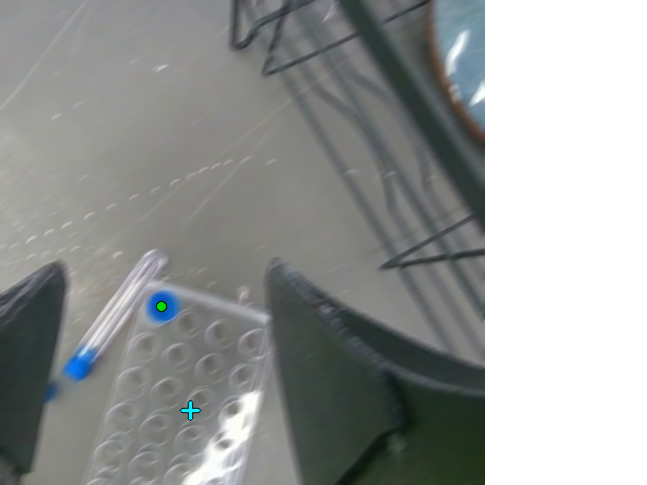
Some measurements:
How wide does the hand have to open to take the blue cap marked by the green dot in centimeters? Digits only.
1.4

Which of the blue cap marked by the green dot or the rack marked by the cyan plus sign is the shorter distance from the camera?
blue cap

